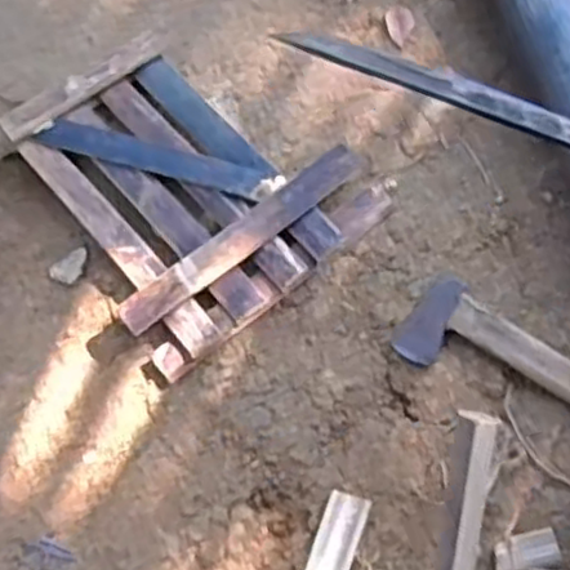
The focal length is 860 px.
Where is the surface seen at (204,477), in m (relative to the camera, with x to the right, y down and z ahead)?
(-0.071, 0.175, 0.834)

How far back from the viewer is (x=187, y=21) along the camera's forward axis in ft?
3.477

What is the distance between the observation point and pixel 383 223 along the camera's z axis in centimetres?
91.4

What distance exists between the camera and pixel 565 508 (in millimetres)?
776

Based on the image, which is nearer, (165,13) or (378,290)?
(378,290)

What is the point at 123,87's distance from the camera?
980 millimetres

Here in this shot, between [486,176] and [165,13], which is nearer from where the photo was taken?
[486,176]

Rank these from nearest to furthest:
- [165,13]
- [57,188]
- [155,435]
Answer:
[155,435] < [57,188] < [165,13]

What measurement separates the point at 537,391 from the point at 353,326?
190 millimetres

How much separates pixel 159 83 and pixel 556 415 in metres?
0.562

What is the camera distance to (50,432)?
86.7 centimetres

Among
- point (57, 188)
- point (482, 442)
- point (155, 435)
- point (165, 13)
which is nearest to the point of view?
point (482, 442)

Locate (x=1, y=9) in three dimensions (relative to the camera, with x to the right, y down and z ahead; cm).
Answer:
(-35.0, -34.4, 108.4)

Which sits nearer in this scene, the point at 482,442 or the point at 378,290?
the point at 482,442

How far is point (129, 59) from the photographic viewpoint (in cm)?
98.8

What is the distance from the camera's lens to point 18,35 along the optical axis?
3.500 feet

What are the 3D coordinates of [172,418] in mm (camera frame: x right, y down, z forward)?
(-105, 124, 859)

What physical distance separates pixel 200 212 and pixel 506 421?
0.380 m

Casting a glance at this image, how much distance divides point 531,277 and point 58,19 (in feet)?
2.159

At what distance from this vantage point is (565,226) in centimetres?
89.0

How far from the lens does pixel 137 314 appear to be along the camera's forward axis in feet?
2.812

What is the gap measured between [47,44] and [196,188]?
0.308m

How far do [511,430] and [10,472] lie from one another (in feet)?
1.526
